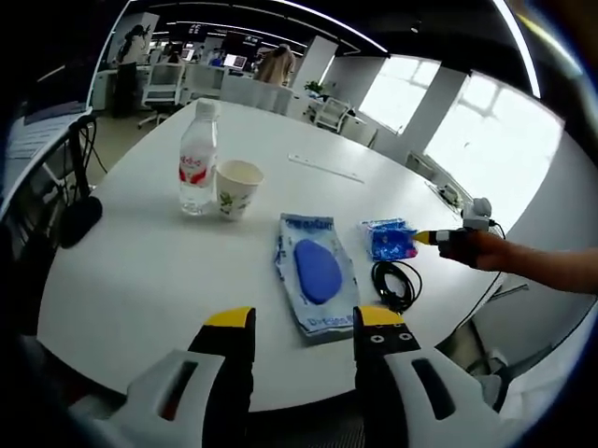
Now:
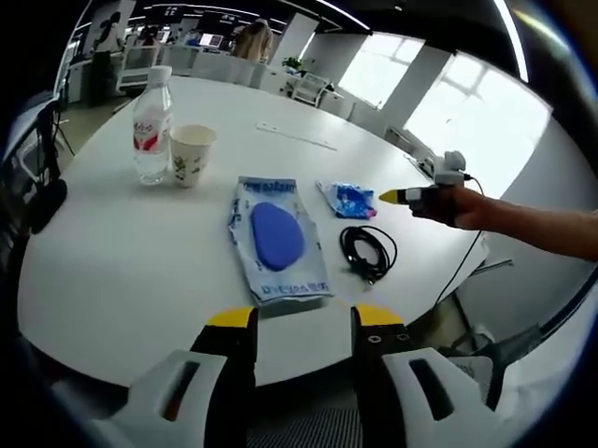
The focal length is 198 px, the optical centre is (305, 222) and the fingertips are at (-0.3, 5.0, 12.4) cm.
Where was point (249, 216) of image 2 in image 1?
[293, 252]
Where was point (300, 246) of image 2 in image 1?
[338, 281]
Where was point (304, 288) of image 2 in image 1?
[343, 320]
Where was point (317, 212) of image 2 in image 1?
[353, 249]
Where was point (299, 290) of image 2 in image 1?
[340, 322]
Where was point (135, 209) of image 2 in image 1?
[178, 238]
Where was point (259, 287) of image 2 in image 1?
[306, 319]
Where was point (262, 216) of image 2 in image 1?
[304, 252]
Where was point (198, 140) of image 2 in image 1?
[246, 179]
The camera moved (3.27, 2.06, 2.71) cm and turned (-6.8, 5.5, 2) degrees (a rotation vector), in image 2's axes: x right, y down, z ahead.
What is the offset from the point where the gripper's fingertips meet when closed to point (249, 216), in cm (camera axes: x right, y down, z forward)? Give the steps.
Match in image 1: (293, 252)
Lens distortion: small
Corrected for the turn = (293, 252) rotated by (6.8, -5.5, -2) degrees = (275, 229)
Disparity in x = 275 - 249 = 26 px
Pixels from centre = 275 - 305 = -30 px
Depth = (focal length * move right - pixels from centre * move ahead) / disparity = (198 * 3.27 - (-30) * 2.71) / 26 = (647.46 - (-81.3)) / 26 = 728.76 / 26 = 28.0 cm
Right of the camera ~ -8.0 cm
Down from the camera ~ -1.0 cm
Offset = (right, down, depth) - fingertips = (-8.0, -1.0, 28.0) - (-0.3, 5.0, 12.4) = (-7.7, -6.0, 15.6) cm
Would closing now pinch that exact spot? no
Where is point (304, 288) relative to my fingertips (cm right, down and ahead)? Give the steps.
Match in image 1: (343, 320)
Lens distortion: too large to triangulate
Depth by eye ~ 22.6 cm
Right of the camera ~ -0.1 cm
Down from the camera ~ 7.9 cm
Offset = (right, down, depth) - fingertips = (-0.1, 7.9, 22.6) - (-0.3, 5.0, 12.4) = (0.2, 2.9, 10.2) cm
Would closing now pinch that exact spot? no
